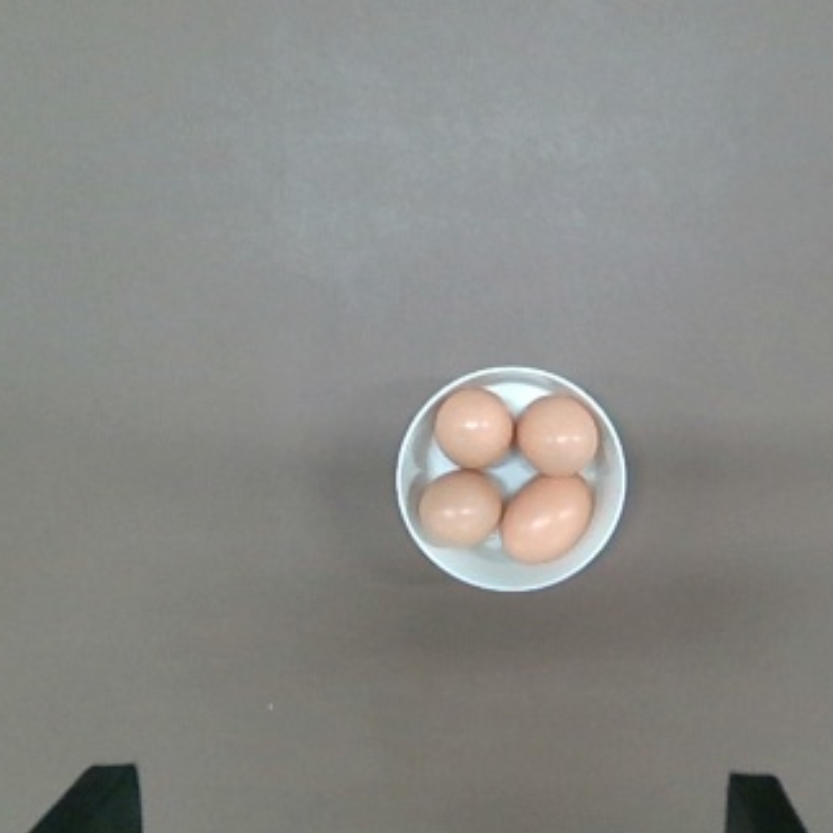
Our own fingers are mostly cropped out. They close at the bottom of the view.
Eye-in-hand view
Straight-line distance, gripper fingertips to the bowl @ (507,479), in inches? Answer in a sentence.
The distance separating the bowl @ (507,479) from the fingertips is 14.6 inches.
